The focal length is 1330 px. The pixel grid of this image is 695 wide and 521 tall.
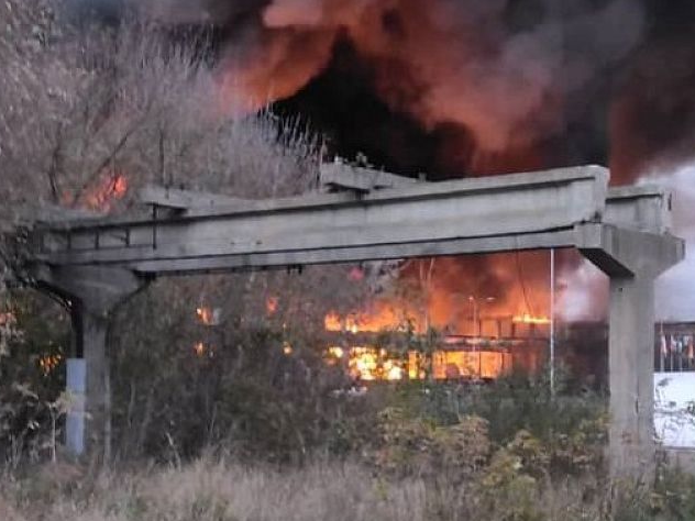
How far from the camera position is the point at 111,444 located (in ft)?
58.3

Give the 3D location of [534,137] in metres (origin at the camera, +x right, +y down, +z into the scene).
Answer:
(5.58, -3.65, 39.14)

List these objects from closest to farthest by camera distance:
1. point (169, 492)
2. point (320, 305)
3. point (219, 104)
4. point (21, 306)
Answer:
point (169, 492)
point (21, 306)
point (320, 305)
point (219, 104)

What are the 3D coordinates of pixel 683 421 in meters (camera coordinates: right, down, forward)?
(4.15, 1.99, 16.26)

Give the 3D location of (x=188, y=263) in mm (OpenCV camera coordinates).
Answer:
(-1962, 29, 16615)

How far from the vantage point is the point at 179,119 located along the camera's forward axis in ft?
75.2

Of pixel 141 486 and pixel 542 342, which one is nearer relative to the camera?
pixel 141 486

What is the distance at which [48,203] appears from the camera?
18424mm

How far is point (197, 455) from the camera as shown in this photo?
18292 millimetres

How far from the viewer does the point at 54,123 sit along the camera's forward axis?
55.1ft

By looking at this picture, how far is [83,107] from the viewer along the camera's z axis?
20.6 metres

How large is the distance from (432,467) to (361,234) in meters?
2.83

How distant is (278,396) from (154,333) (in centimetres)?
205

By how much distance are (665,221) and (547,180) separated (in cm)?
159

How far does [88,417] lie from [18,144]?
3424 mm

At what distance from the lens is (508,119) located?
3851cm

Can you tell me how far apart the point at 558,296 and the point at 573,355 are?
8460 millimetres

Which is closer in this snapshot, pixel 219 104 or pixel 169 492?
pixel 169 492

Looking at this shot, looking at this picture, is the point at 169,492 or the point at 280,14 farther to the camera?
the point at 280,14

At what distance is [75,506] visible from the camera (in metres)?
12.0

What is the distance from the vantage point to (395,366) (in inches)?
745

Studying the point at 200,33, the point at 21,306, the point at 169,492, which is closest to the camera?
the point at 169,492

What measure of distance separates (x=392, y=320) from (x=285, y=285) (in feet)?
6.25
